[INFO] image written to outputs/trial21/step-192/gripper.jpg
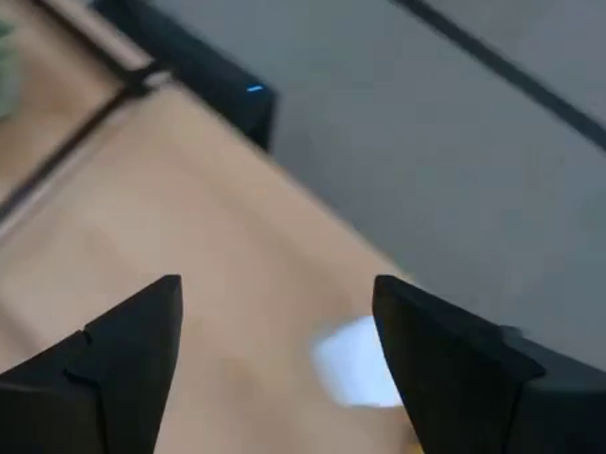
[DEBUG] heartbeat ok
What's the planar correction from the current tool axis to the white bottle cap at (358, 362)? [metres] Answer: right: 0.066 m and down: 0.134 m
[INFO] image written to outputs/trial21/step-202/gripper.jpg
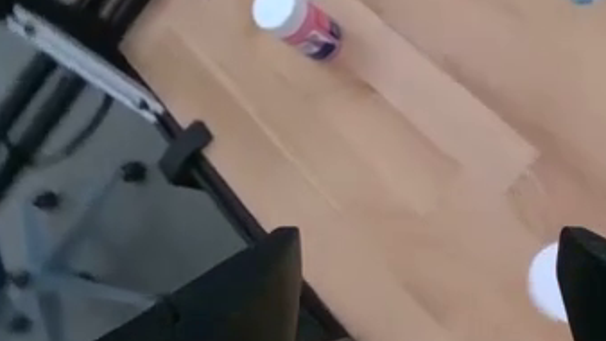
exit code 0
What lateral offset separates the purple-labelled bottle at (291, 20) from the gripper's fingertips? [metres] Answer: left: 0.078 m
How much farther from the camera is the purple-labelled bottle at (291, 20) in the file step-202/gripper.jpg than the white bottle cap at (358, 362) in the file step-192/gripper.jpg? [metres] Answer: 0.147 m
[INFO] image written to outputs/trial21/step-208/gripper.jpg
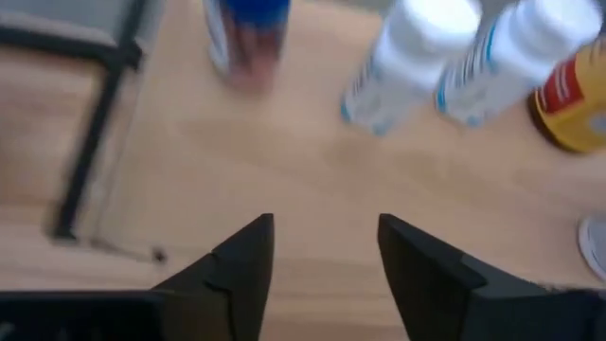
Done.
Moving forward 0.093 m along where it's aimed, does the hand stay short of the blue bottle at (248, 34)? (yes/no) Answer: no
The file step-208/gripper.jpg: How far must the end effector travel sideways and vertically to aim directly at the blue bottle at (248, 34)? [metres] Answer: left: 0.036 m and up: 0.066 m
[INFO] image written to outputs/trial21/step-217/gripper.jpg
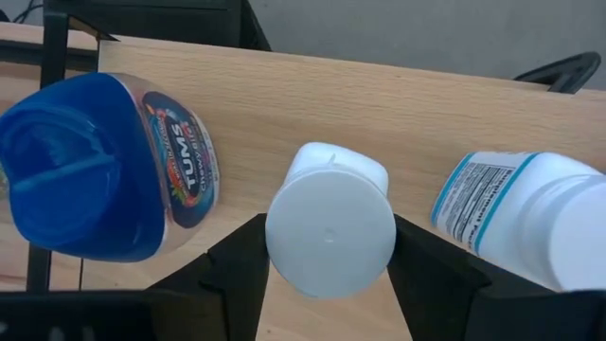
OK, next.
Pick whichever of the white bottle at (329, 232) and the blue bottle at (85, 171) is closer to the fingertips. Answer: the white bottle
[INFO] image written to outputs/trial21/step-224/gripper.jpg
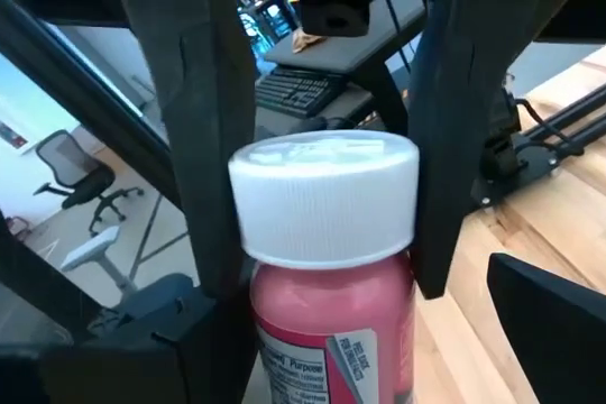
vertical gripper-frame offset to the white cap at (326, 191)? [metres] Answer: up: 0.036 m
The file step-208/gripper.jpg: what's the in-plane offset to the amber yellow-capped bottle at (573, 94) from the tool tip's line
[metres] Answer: right: 0.177 m and up: 0.032 m
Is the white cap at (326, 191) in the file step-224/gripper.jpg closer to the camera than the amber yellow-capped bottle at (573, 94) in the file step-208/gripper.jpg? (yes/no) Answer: yes
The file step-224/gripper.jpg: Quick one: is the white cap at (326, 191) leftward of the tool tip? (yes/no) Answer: yes
